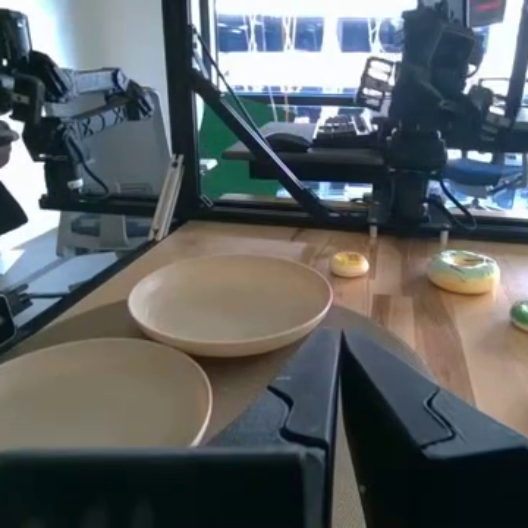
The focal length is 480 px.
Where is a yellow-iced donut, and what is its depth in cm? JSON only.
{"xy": [461, 270], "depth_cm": 56.2}
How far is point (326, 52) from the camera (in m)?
3.28
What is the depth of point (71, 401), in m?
0.36
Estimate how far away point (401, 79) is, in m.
0.53
